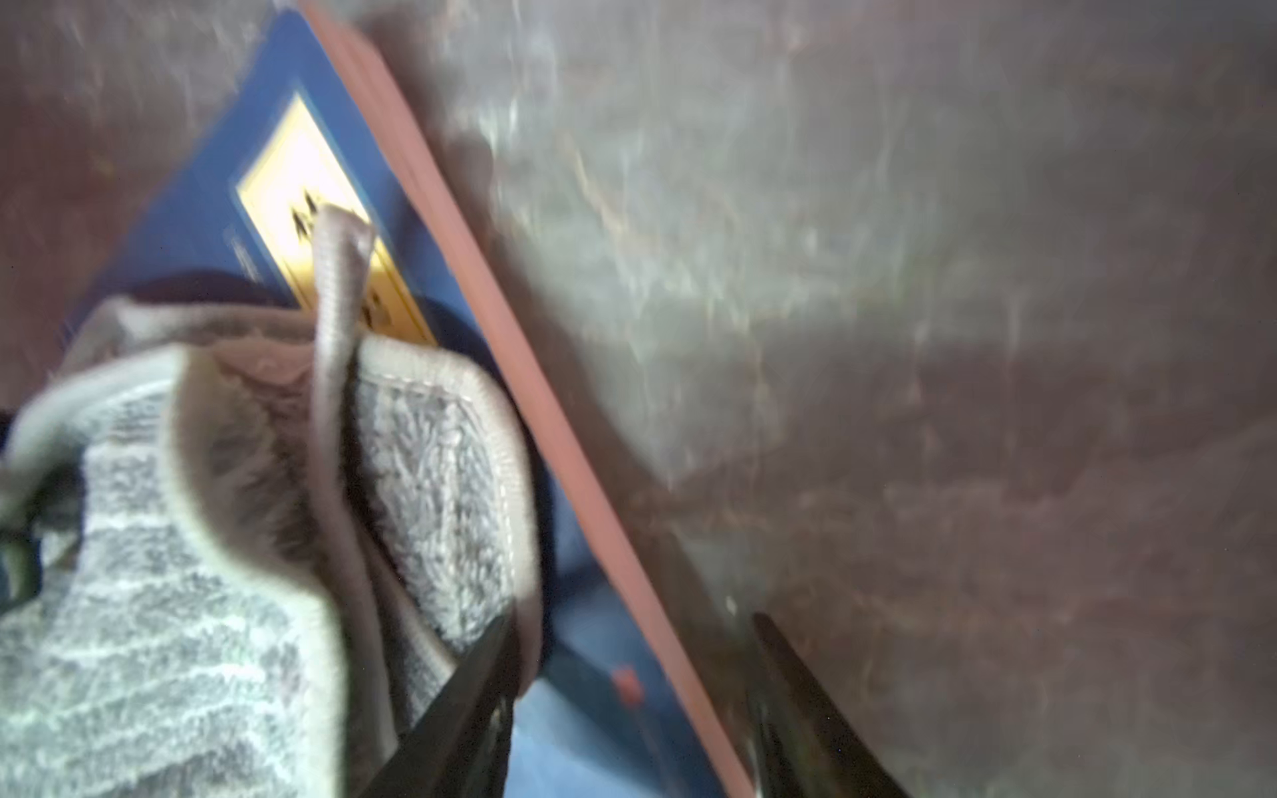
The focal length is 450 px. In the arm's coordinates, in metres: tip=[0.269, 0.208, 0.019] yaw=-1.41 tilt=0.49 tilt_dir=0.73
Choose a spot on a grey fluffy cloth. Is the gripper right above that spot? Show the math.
Grey fluffy cloth: pixel (241, 633)
Going straight down, the gripper lands at: (633, 648)
Error right in the picture ≈ -0.079 m
Error up in the picture ≈ 0.004 m
Picture right, in the arm's axes = (cos(yaw), sin(yaw)) = (cos(-1.41), sin(-1.41)) = (0.160, -0.987)
Picture up, in the arm's axes = (-sin(yaw), cos(yaw)) = (0.987, 0.160)
Move = error right × picture right + error up × picture up = -0.079 × (0.160, -0.987) + 0.004 × (0.987, 0.160) = (-0.009, 0.079) m
Target = tip + move = (0.269, 0.208) + (-0.009, 0.079) = (0.260, 0.287) m
Length of the move = √((-0.009)² + 0.079²) = 0.080 m
Lined up (within 0.02 m)? 0.080 ≥ 0.02, so no
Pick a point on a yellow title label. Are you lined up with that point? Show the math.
Yellow title label: pixel (294, 178)
Going straight down, the gripper lands at: (633, 648)
Error right in the picture ≈ -0.077 m
Error up in the picture ≈ 0.096 m
Picture right, in the arm's axes = (cos(yaw), sin(yaw)) = (cos(-1.41), sin(-1.41)) = (0.160, -0.987)
Picture up, in the arm's axes = (-sin(yaw), cos(yaw)) = (0.987, 0.160)
Move = error right × picture right + error up × picture up = -0.077 × (0.160, -0.987) + 0.096 × (0.987, 0.160) = (0.082, 0.091) m
Target = tip + move = (0.269, 0.208) + (0.082, 0.091) = (0.351, 0.299) m
Length of the move = √(0.082² + 0.091²) = 0.122 m
Lined up (within 0.02 m)? 0.122 ≥ 0.02, so no
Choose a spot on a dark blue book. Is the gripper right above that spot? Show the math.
Dark blue book: pixel (316, 137)
Going straight down, the gripper lands at: (633, 648)
Error right in the picture ≈ -0.068 m
Error up in the picture ≈ 0.102 m
Picture right, in the arm's axes = (cos(yaw), sin(yaw)) = (cos(-1.41), sin(-1.41)) = (0.160, -0.987)
Picture up, in the arm's axes = (-sin(yaw), cos(yaw)) = (0.987, 0.160)
Move = error right × picture right + error up × picture up = -0.068 × (0.160, -0.987) + 0.102 × (0.987, 0.160) = (0.090, 0.083) m
Target = tip + move = (0.269, 0.208) + (0.090, 0.083) = (0.359, 0.291) m
Length of the move = √(0.090² + 0.083²) = 0.122 m
Lined up (within 0.02 m)? 0.122 ≥ 0.02, so no
